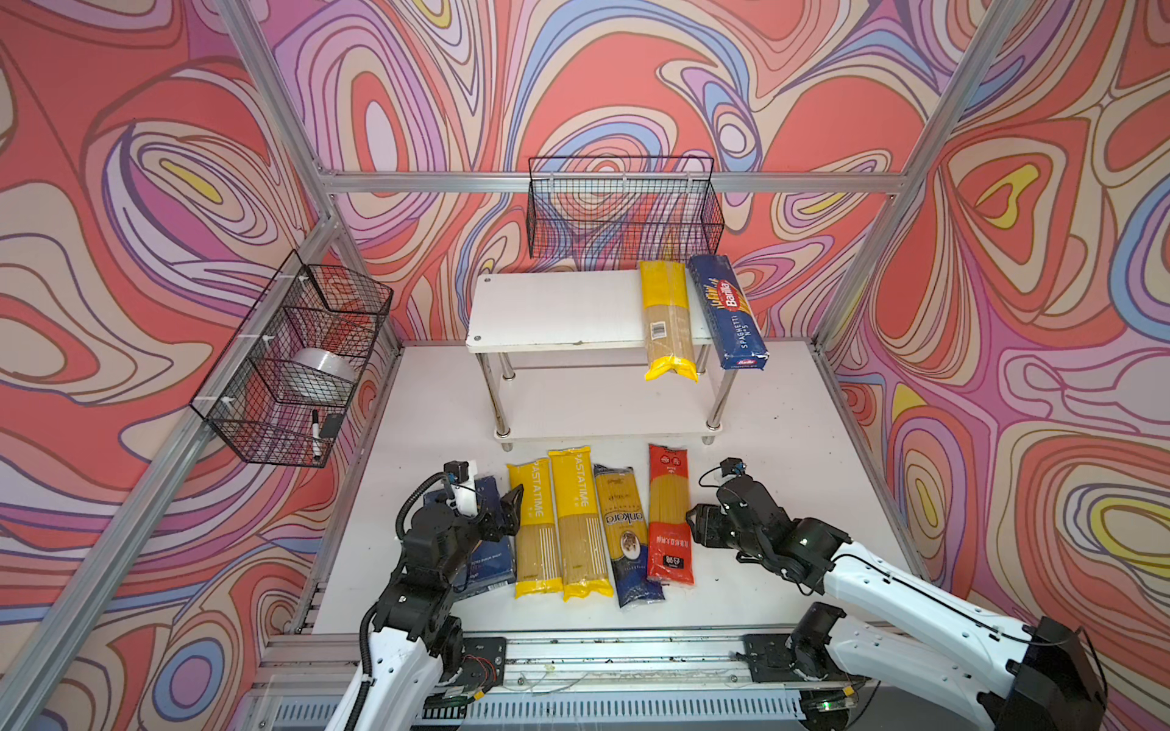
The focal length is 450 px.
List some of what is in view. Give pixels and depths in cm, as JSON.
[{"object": "blue Barilla spaghetti bag", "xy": [743, 351], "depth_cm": 68.9}, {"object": "clear blue Ankara spaghetti bag", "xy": [637, 575], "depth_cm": 81.8}]
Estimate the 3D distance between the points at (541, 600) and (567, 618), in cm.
5.5
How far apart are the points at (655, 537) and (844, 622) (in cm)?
32.5
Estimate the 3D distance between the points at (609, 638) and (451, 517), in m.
0.383
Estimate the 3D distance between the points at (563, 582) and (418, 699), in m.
0.291
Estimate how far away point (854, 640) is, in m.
0.614
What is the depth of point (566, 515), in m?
0.889
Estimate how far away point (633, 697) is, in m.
0.723
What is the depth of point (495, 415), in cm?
90.9
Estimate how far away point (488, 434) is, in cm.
96.8
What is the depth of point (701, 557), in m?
0.861
